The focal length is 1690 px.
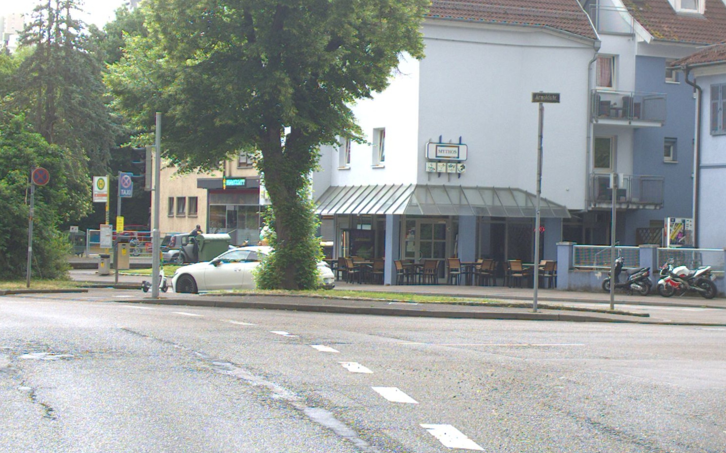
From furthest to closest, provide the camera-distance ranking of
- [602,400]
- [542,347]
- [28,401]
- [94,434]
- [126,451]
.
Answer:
[542,347]
[602,400]
[28,401]
[94,434]
[126,451]

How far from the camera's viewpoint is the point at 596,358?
21.7 meters

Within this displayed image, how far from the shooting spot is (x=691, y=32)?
2356 inches

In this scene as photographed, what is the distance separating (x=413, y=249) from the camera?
57.5 m

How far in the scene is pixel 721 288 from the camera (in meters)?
47.2

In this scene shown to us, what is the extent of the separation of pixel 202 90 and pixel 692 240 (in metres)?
21.3

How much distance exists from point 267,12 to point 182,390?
826 inches

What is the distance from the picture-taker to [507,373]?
60.2ft

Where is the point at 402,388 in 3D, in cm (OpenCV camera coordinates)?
(38, 154, 1602)

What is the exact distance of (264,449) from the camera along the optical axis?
11380 mm

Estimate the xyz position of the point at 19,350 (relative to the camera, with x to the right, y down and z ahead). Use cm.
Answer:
(-410, 147, 2015)

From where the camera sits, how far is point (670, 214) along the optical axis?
6019cm

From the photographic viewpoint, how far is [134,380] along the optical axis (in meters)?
16.5

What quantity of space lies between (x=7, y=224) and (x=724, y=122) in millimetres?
23439

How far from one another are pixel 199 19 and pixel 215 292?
658 cm

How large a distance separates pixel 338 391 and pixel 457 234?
159 ft

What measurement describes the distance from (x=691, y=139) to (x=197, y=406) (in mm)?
48426

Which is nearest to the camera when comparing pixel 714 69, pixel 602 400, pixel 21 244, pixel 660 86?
pixel 602 400

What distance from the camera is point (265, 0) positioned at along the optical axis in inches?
1427

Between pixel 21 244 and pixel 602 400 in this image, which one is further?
pixel 21 244

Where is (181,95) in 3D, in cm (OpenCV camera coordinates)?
(-402, -289, 3742)

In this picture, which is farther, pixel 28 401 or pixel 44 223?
pixel 44 223

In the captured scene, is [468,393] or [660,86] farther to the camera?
[660,86]
